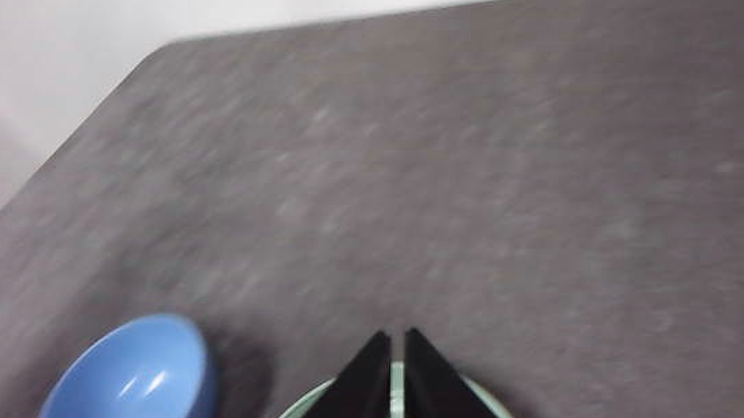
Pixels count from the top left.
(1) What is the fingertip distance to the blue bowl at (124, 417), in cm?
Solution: 44.6
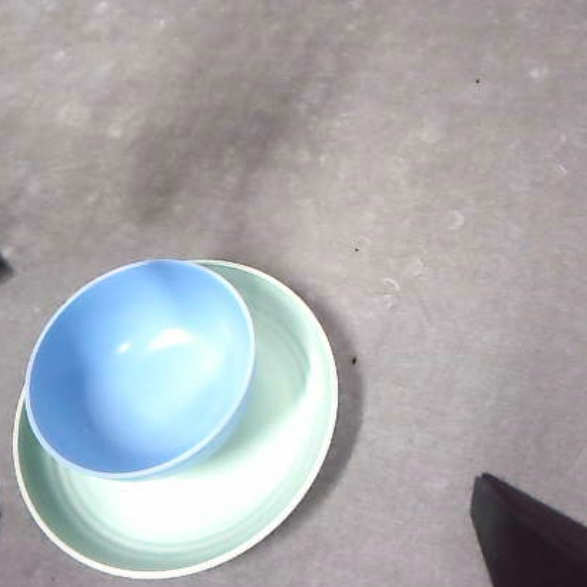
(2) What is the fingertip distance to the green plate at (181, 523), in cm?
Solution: 26.0
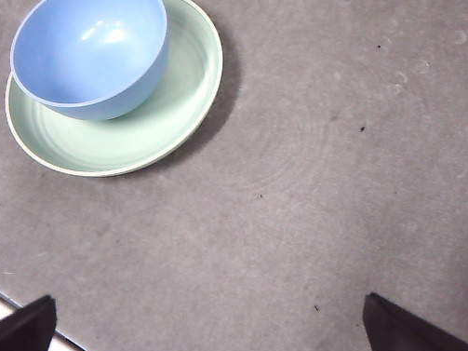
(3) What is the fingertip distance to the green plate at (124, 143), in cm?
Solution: 27.1
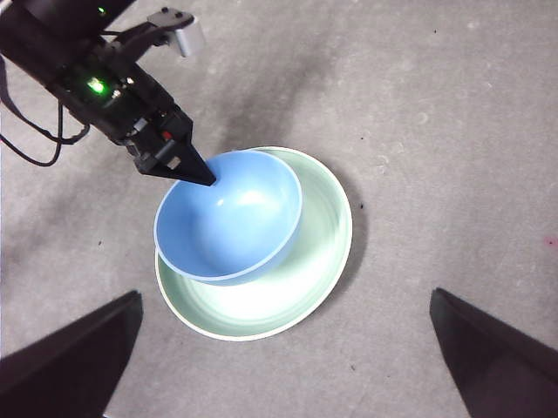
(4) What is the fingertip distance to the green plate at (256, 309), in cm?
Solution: 25.6
